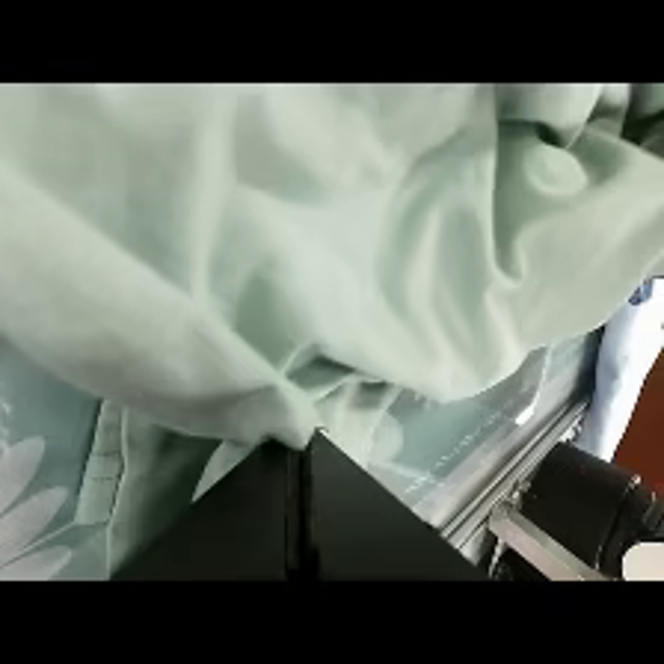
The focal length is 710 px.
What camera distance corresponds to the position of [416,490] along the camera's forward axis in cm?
43.4

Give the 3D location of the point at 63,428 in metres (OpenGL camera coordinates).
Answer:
(-0.062, -0.021, -0.179)

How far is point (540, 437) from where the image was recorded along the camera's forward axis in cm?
63.3

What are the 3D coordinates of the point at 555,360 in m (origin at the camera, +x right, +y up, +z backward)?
(0.206, -0.014, -0.596)

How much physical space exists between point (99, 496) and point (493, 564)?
1.534 ft

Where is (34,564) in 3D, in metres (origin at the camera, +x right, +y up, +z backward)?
(-0.075, -0.061, -0.195)

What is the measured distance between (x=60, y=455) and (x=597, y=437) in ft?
2.182

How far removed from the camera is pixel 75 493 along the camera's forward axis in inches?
7.67

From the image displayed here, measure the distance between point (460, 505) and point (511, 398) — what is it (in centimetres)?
8.8

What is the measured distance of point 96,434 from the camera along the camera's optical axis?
0.187m

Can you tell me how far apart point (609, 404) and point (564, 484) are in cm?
15.7

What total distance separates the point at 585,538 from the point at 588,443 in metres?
0.205

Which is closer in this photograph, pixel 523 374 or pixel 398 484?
pixel 398 484

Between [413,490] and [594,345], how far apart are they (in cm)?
35.3

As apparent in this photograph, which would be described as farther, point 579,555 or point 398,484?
point 579,555

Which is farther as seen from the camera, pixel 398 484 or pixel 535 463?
pixel 535 463

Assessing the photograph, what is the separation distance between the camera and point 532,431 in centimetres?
61.8

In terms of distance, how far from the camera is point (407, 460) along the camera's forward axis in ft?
1.320

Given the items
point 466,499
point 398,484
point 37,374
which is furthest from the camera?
point 466,499

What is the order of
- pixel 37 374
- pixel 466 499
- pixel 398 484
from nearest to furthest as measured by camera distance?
pixel 37 374 → pixel 398 484 → pixel 466 499

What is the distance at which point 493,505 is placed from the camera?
551 mm

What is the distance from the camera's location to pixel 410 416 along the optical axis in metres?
0.382

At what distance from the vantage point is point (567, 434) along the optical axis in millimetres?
678
